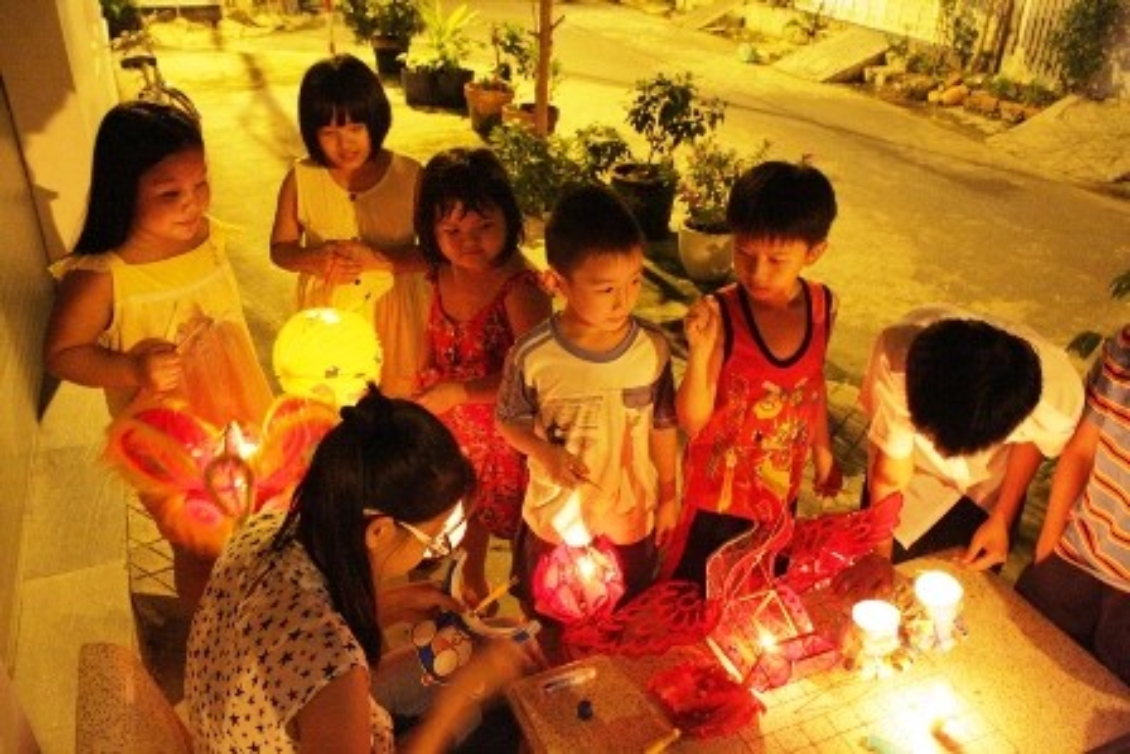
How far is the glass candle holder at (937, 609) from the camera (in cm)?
244.1
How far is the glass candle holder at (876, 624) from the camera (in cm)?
233.4
